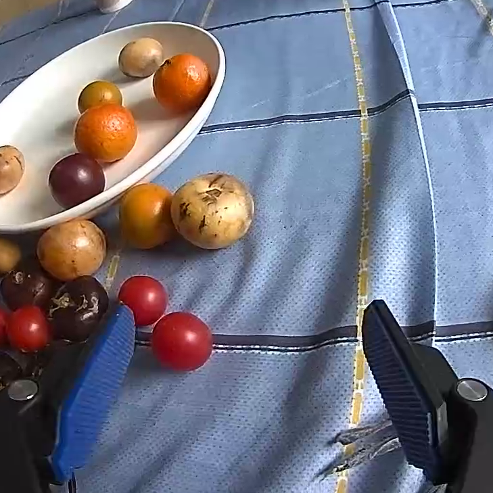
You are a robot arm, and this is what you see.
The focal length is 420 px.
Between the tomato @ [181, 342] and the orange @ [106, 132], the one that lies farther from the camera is the orange.
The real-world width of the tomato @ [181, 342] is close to three centimetres.
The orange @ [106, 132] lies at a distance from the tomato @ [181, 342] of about sixteen centimetres.
